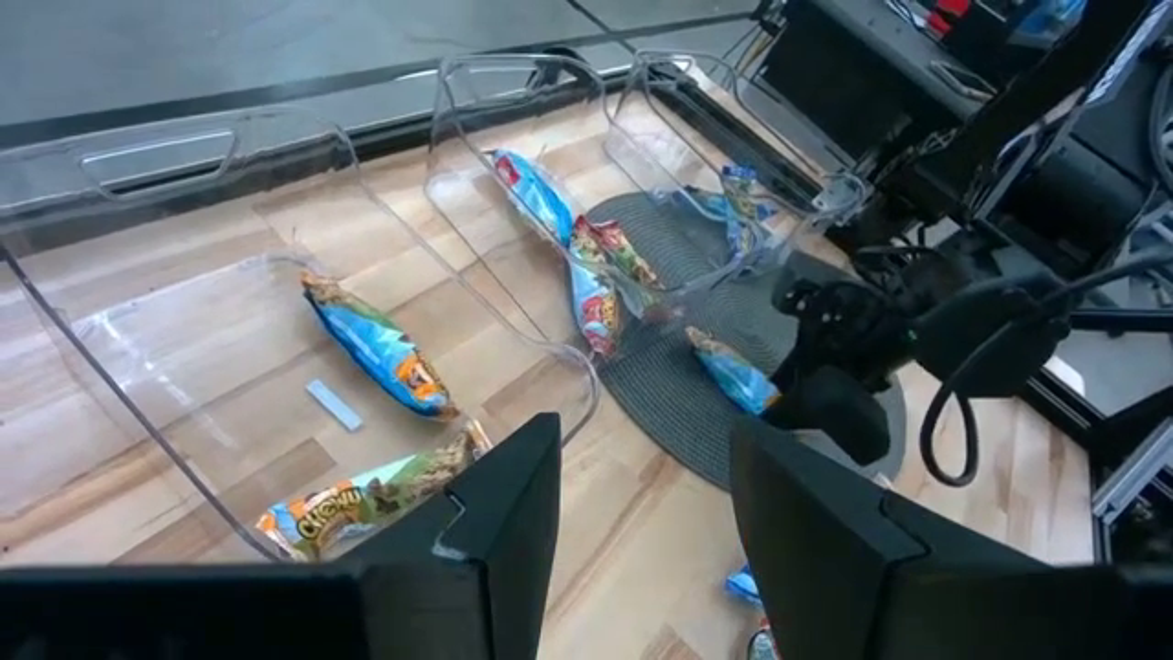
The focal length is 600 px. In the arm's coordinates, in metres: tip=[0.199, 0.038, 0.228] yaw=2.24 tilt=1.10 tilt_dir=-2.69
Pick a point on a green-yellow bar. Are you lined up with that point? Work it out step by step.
Green-yellow bar: pixel (367, 499)
Where the gripper would land, going straight down: below the picture
Error right in the picture ≈ -0.044 m
Error up in the picture ≈ 0.080 m
Picture right, in the arm's axes = (cos(yaw), sin(yaw)) = (cos(2.24), sin(2.24)) = (-0.620, 0.784)
Picture up, in the arm's axes = (-sin(yaw), cos(yaw)) = (-0.784, -0.620)
Move = error right * picture right + error up * picture up = -0.044 * (-0.620, 0.784) + 0.080 * (-0.784, -0.620) = (-0.035, -0.084) m
Goal = tip + move = (0.199, 0.038) + (-0.035, -0.084) = (0.164, -0.046) m
Distance to move = sqrt((-0.035)^2 + (-0.084)^2) = 0.091 m
Lined up (within 0.02 m)? 0.091 >= 0.02, so no
